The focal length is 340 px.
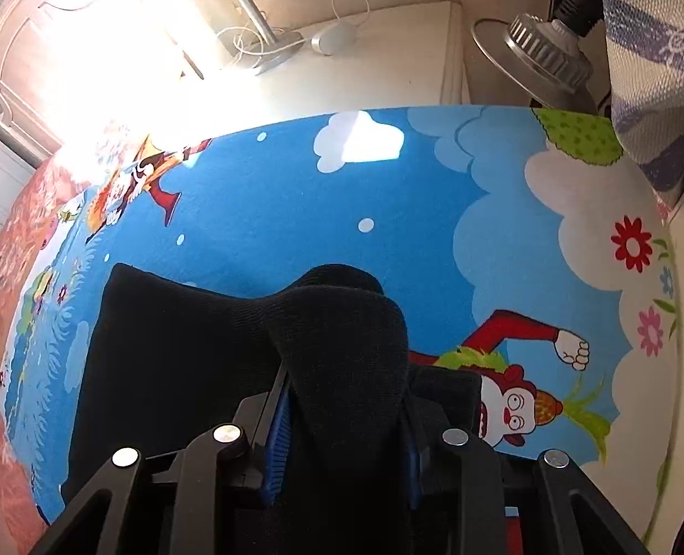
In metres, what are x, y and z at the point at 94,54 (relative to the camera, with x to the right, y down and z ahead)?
(-0.709, -0.654, 0.622)

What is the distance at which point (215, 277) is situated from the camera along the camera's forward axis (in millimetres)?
288

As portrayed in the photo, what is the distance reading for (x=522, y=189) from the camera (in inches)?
8.60

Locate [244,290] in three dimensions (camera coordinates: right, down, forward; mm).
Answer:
(-79, 11, 269)

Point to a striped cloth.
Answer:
(677, 31)

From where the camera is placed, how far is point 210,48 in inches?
24.53

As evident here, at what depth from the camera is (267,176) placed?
32.1cm

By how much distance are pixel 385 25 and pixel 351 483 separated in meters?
0.618

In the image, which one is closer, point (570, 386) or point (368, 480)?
point (368, 480)

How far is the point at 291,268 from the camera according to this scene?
0.857ft

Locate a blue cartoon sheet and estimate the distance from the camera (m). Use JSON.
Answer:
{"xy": [281, 208], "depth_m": 0.294}

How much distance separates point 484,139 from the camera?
0.816 feet

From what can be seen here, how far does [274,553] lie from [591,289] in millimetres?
219

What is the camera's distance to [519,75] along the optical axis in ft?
0.887

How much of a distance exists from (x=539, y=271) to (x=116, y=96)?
3.889 ft

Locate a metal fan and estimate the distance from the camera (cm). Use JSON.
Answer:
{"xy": [540, 48], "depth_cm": 25.3}

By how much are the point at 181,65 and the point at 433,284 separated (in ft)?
2.723

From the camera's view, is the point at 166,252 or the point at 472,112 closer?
the point at 472,112

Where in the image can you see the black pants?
[182,364]

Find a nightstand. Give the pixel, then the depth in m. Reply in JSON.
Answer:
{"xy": [391, 54], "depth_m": 0.404}

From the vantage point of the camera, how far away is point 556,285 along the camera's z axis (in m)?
0.183

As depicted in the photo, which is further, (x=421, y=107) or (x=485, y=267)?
(x=421, y=107)
